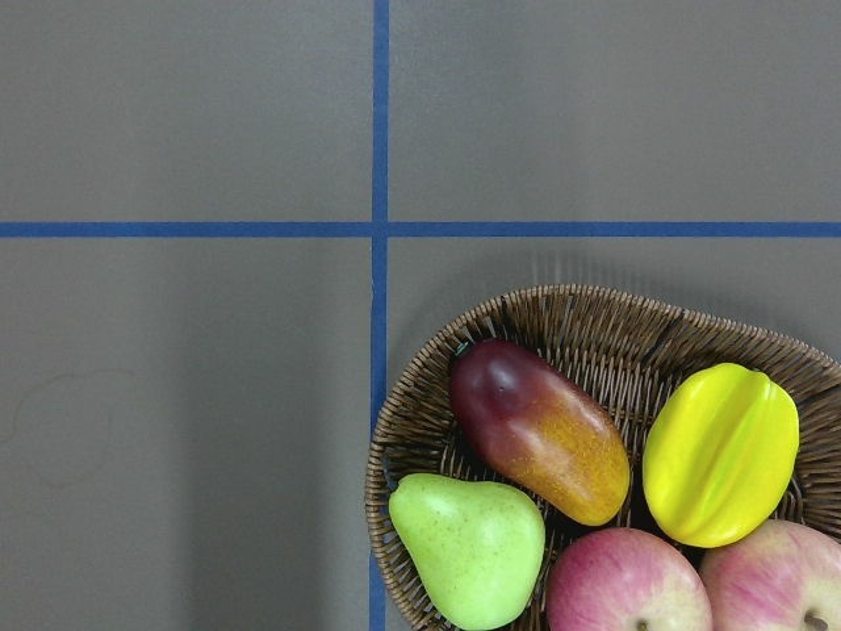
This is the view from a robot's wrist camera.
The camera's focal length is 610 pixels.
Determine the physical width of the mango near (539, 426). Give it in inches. About 2.5 in.
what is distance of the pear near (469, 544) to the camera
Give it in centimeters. About 31.1 cm.
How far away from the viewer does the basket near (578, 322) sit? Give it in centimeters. About 36.2 cm.
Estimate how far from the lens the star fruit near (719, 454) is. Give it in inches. About 12.5 in.
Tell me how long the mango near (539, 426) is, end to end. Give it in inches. About 4.6 in.
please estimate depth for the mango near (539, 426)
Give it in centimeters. About 32.2 cm.
